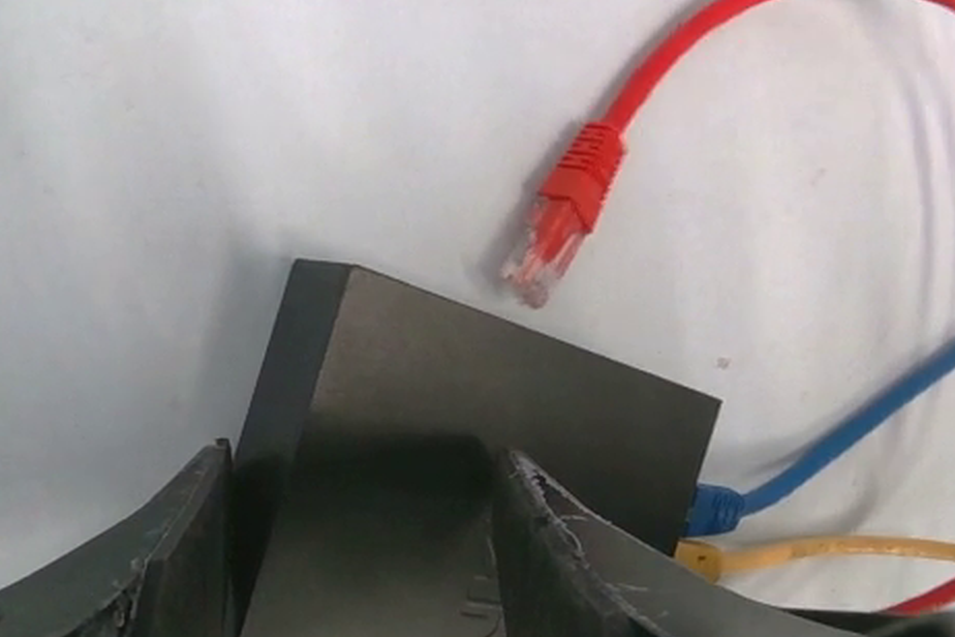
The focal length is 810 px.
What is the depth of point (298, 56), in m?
0.147
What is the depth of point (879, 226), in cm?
23.9
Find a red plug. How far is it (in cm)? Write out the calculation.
Pixel: (569, 203)
Opposite edges: (524, 301), (604, 124)
Apparent size = sqrt((604 - 524)**2 + (301 - 124)**2) = 194 px
Physical size ~ 4.3 cm
Distance = focal length * physical size / apparent size = 810 * 4.3 / 194 = 18.0 cm
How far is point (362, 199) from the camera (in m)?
0.158
